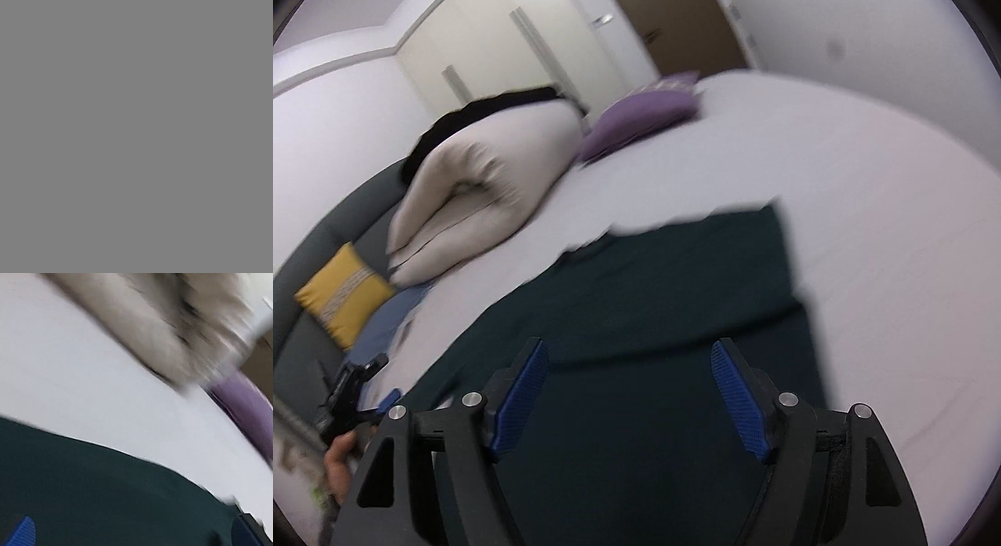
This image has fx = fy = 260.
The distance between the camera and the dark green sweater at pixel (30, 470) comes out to 21 cm.
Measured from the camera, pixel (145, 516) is 26 cm away.
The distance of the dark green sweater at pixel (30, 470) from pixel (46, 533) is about 6 cm.
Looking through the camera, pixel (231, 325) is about 55 cm away.
